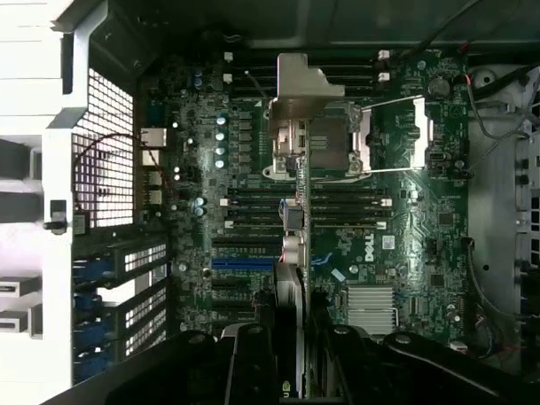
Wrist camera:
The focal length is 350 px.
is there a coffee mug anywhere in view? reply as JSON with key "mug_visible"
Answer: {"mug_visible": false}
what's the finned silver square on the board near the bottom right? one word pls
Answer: Heatsink
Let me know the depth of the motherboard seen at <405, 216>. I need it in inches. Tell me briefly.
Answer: 13.0 inches, roughly.
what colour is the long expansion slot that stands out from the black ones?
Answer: blue
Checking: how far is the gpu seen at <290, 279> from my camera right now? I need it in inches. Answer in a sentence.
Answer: The gpu seen at <290, 279> sits about 5.8 inches away.
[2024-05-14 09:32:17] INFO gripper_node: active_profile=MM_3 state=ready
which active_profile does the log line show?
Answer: MM_3
